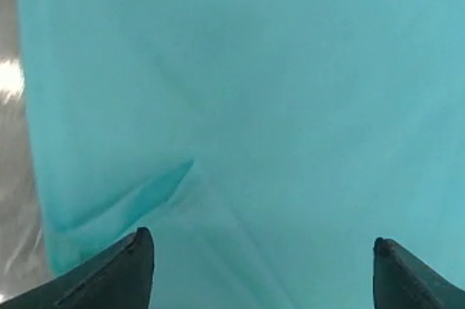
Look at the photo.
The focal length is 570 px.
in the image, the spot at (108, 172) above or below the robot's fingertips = above
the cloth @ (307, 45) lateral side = right
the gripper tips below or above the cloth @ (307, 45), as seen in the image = below
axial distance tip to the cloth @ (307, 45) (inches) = 7
